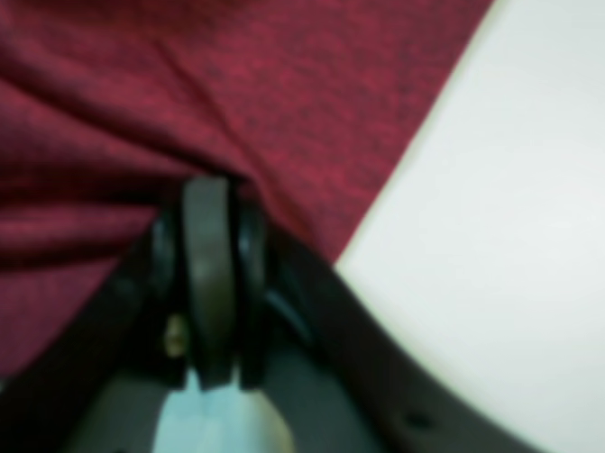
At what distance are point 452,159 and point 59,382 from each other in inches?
4.04

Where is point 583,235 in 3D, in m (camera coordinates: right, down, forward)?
(0.067, 0.003, 0.131)

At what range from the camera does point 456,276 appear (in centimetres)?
12.9

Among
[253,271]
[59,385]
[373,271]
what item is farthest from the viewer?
[373,271]

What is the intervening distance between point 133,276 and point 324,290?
0.033m

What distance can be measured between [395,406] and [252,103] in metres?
0.083

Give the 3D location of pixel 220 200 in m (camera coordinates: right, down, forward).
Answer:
(-0.017, -0.005, 0.098)

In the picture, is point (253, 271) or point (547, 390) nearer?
point (253, 271)

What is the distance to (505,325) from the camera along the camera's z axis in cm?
13.0

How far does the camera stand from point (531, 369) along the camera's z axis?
5.16 inches

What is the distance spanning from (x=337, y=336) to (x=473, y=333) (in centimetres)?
6.7

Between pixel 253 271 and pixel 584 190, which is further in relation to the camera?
pixel 584 190

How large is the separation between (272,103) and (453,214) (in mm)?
52

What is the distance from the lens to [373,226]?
0.414ft

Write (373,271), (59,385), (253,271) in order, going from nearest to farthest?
(59,385)
(253,271)
(373,271)

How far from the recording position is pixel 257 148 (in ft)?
0.393

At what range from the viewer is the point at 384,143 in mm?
127

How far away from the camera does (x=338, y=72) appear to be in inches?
4.99

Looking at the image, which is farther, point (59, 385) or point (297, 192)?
point (297, 192)

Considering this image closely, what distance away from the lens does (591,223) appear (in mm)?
131

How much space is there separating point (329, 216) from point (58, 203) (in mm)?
69

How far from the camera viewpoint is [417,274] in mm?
128

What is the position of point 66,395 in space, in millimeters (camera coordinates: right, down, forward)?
(-30, 21, 58)
